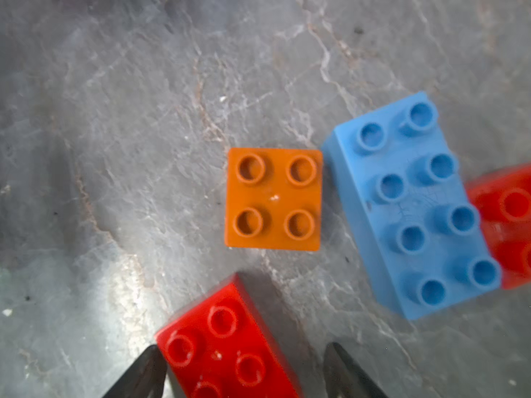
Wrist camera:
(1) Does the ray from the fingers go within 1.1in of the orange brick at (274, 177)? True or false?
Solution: false
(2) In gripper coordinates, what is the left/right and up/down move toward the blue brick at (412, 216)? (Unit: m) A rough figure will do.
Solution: 0.05 right, 0.05 up
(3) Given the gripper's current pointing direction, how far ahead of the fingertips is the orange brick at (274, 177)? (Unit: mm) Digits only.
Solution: 16
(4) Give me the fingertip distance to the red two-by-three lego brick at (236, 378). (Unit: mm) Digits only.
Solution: 14
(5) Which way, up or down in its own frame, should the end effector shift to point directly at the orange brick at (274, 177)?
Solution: up
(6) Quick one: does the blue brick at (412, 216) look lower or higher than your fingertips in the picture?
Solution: higher
